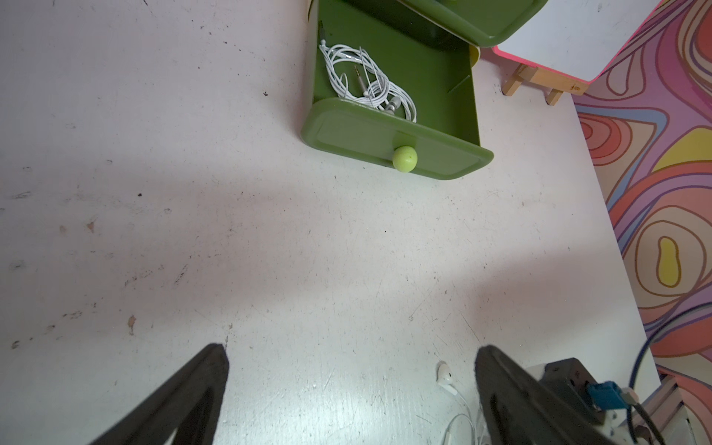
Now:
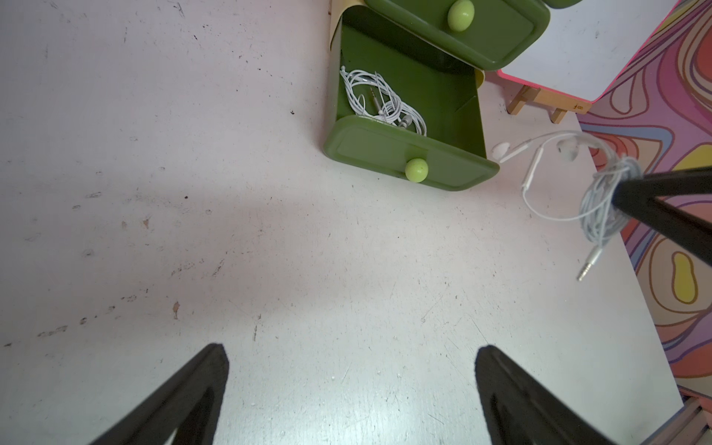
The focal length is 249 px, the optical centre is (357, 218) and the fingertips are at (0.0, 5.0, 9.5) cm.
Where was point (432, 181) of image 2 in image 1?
[422, 170]
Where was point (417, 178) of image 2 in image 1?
[406, 167]
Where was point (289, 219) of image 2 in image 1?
[263, 216]
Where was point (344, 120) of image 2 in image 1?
[322, 103]
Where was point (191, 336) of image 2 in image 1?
[151, 353]
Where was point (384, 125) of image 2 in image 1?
[368, 110]
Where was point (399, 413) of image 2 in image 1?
[385, 416]
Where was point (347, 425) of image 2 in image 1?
[330, 433]
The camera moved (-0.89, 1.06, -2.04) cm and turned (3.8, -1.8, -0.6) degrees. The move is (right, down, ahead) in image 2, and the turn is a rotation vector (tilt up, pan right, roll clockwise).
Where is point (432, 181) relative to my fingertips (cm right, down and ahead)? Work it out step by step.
In image 1: (422, 170)
Lens distortion: small
Corrected for the turn = (422, 170) rotated by (-3.8, 1.8, 0.6) degrees = (430, 187)
Disparity in y = 187 - 181 = 6 px, too small to triangulate
Depth ≈ 30.3 cm
Right of the camera ≈ 9.2 cm
Down from the camera ≈ -4.2 cm
Offset = (right, down, depth) - fingertips = (9.2, -4.2, 30.3) - (0.0, 5.0, 9.5) = (9.2, -9.2, 20.8) cm
Between the fingers? no
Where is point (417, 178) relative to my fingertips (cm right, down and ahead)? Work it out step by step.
In image 1: (406, 167)
Lens distortion: small
Corrected for the turn = (406, 167) rotated by (-3.8, 1.8, 0.6) degrees = (414, 184)
Disparity in y = 184 - 178 = 6 px, too small to triangulate
Depth ≈ 26.0 cm
Right of the camera ≈ 6.3 cm
Down from the camera ≈ -3.9 cm
Offset = (right, down, depth) - fingertips = (6.3, -3.9, 26.0) - (0.0, 5.0, 9.5) = (6.3, -8.9, 16.5) cm
Between the fingers? no
